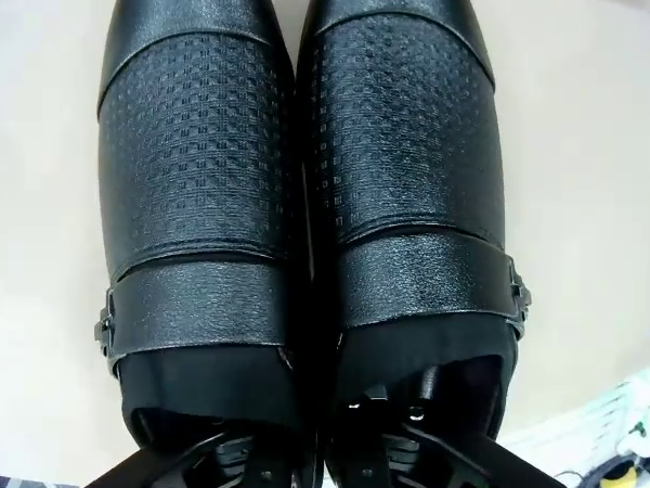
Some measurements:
Determine whether the strapped shoes located at [299, 200] is positioned at a distance of less than 30 cm from the camera.
yes
So how far away from us is point [464, 139] in this picture?
Around 11.6 cm.
What's the range from the camera to point [508, 311]?
I'd estimate 11.0 cm.
